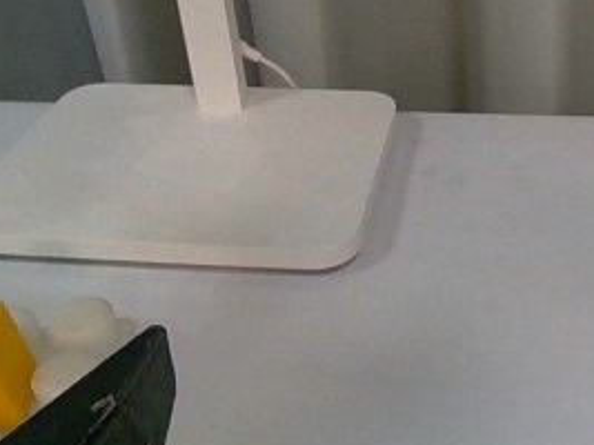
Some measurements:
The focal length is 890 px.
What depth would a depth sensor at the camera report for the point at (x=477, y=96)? 60.7 centimeters
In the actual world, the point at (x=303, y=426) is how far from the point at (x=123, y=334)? 8.3 centimeters
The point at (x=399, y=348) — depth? 38.2 centimeters
